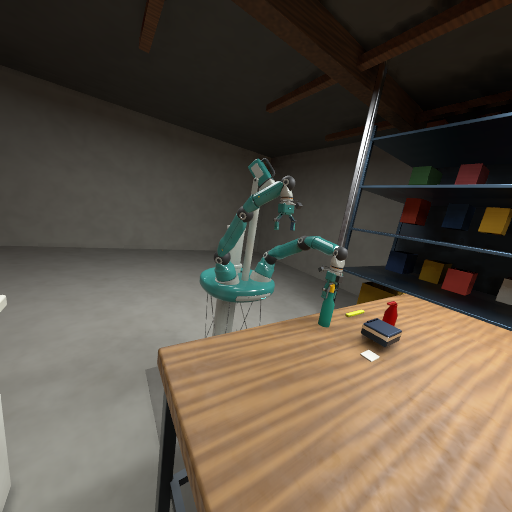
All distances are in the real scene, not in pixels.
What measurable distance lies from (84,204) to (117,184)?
2.575ft

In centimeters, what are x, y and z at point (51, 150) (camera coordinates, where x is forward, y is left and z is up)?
(408.6, 391.9, 202.2)

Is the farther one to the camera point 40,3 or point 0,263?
point 0,263

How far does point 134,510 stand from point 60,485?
37.7 centimetres

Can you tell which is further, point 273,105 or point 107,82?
point 107,82

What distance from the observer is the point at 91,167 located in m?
4.465

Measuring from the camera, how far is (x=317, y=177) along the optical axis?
525.3 cm

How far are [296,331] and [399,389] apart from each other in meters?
0.424

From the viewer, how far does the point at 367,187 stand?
8.717 ft

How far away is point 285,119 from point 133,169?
3.516 metres

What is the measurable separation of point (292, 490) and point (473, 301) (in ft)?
9.723

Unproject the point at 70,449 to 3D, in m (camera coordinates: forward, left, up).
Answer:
(1.133, 0.986, -1.029)

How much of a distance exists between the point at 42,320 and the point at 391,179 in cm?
531.1

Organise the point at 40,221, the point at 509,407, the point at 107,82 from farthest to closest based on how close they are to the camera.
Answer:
the point at 40,221
the point at 107,82
the point at 509,407

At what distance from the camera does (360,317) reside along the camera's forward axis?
1.283m

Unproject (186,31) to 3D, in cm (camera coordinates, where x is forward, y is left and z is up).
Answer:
(220.8, 72.0, 232.5)

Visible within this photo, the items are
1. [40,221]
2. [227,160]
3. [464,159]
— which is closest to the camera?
[464,159]

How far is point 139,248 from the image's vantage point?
17.575 ft

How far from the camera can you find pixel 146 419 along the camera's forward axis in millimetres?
1343

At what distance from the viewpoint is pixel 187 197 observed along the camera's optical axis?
5.675 metres

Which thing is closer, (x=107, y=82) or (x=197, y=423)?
(x=197, y=423)

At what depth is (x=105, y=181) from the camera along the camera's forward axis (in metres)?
4.650

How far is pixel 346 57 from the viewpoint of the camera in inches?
77.41
